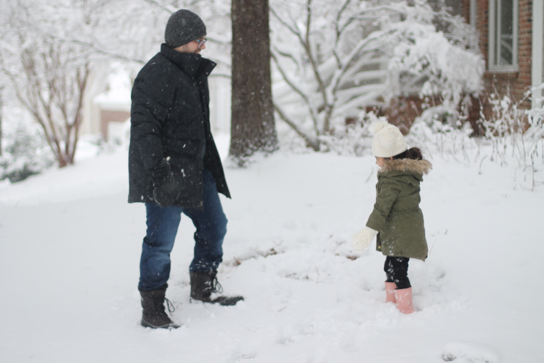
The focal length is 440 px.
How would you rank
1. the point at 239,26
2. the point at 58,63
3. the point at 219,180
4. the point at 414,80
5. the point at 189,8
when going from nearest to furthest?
the point at 219,180, the point at 239,26, the point at 189,8, the point at 414,80, the point at 58,63

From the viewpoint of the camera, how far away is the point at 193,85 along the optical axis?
2.71 m

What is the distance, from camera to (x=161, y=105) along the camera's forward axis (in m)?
2.52

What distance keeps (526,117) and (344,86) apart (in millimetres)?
5379

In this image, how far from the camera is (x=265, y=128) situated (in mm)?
5703

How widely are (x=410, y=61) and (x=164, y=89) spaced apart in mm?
6492

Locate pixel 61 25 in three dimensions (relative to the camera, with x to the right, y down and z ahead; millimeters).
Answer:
(-4696, -3481, 9719)

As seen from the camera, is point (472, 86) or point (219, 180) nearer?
point (219, 180)

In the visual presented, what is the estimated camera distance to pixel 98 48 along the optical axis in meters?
8.64

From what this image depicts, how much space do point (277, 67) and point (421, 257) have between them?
735 centimetres

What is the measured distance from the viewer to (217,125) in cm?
1877

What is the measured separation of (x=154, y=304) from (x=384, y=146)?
1685 mm

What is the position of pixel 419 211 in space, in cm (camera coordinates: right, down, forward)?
(89, 18, 262)

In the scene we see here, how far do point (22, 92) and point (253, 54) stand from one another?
13.1m

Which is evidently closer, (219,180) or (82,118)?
(219,180)

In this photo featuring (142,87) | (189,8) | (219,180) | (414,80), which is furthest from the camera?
(414,80)

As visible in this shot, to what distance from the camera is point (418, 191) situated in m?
2.64

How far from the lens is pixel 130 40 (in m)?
8.88

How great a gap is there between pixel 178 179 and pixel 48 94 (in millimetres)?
15553

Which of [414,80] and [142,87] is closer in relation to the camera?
[142,87]

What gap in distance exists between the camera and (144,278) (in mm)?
2662

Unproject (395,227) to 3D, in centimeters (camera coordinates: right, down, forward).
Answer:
(73, 27, 257)

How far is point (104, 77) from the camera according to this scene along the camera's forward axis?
12.5m
